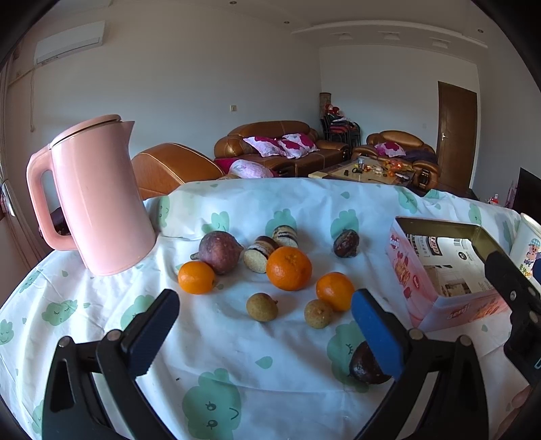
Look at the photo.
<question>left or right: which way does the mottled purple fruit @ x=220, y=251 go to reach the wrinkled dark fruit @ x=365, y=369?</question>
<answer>Right</answer>
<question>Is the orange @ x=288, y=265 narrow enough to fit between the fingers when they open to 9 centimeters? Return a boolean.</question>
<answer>True</answer>
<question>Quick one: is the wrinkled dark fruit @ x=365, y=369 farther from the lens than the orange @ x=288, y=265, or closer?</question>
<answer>Closer</answer>
